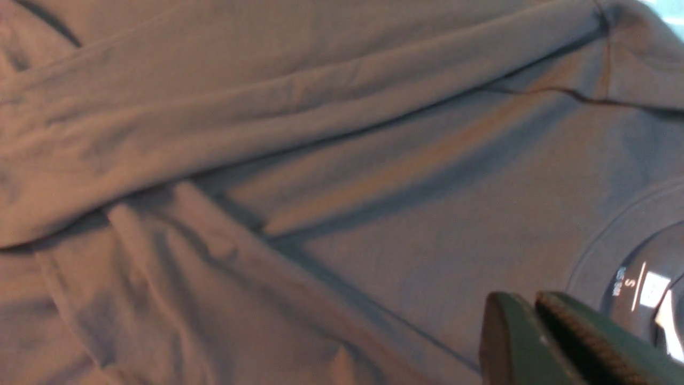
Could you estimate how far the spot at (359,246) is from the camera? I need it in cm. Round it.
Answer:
33cm
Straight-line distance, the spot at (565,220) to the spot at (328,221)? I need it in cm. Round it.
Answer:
15cm
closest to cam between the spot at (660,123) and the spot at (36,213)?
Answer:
The spot at (660,123)
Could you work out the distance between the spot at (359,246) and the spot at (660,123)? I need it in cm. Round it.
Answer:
21cm
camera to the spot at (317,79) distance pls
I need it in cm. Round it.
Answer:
34cm
